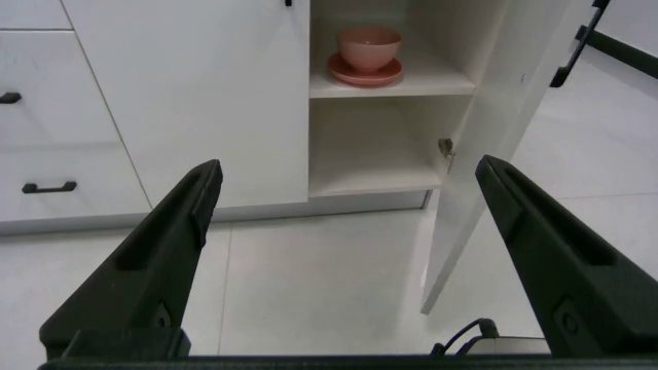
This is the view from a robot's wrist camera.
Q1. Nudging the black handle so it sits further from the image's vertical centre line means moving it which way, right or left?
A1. left

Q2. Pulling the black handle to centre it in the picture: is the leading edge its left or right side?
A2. right

